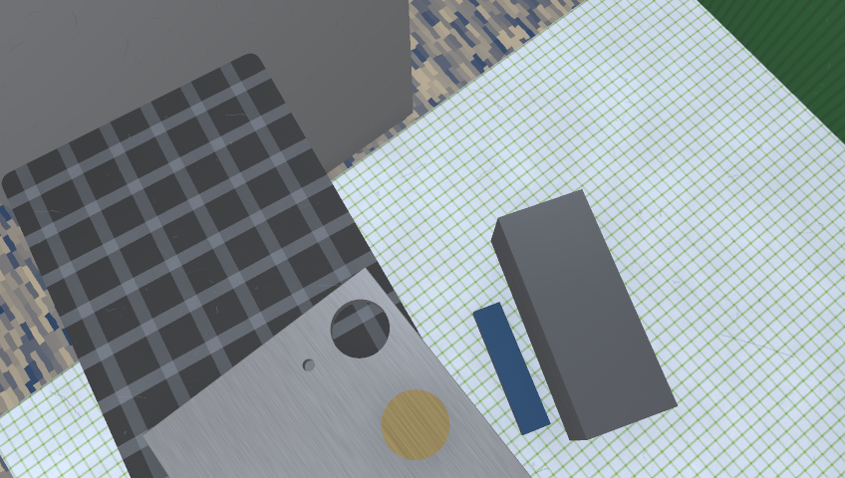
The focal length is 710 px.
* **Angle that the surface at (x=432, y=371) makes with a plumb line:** 90°
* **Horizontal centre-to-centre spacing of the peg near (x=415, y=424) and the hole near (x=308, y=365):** 8.0 centimetres
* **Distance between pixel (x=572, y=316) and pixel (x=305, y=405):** 18.0 centimetres
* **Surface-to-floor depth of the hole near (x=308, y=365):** 1.0 centimetres
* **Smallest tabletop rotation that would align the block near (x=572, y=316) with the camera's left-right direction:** 71°
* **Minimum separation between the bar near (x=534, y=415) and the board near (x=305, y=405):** 1.3 centimetres
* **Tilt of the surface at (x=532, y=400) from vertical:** 90°
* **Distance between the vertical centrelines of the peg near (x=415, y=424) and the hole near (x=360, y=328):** 7.2 centimetres
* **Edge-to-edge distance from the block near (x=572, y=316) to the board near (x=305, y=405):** 3.5 centimetres
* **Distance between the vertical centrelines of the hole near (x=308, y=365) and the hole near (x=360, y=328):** 4.1 centimetres
